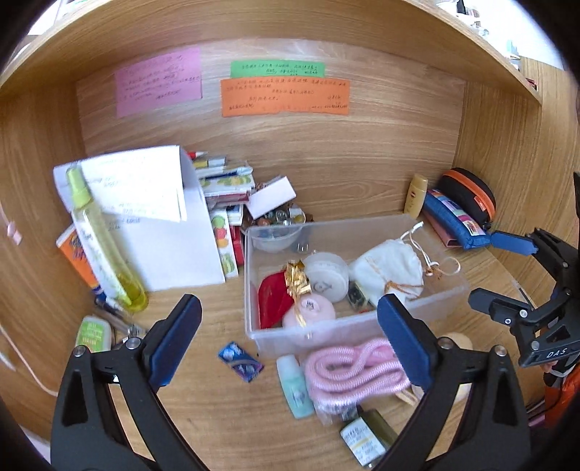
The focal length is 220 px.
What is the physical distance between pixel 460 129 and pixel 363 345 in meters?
0.534

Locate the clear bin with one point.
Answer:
[363, 326]

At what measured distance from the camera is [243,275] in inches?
13.05

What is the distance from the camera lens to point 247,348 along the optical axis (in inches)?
9.24

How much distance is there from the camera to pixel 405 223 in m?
0.328

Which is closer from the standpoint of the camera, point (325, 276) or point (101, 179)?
point (101, 179)

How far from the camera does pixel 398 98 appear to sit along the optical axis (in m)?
0.330

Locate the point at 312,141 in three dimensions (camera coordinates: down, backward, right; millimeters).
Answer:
(-159, -357, 39)

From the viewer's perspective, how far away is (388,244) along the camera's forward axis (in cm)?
28.5

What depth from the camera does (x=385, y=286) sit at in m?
0.264

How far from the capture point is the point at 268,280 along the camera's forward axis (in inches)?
10.19

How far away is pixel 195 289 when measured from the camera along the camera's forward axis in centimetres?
30.5

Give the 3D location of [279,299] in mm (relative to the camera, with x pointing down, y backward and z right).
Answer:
(72, -239, -11)

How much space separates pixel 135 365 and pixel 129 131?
36.4cm

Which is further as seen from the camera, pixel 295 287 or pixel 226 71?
pixel 226 71

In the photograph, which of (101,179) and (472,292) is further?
(101,179)

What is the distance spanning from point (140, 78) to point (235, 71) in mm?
152

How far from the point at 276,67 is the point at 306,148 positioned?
151 millimetres

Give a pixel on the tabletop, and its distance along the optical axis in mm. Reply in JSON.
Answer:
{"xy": [218, 417], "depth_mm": 162}
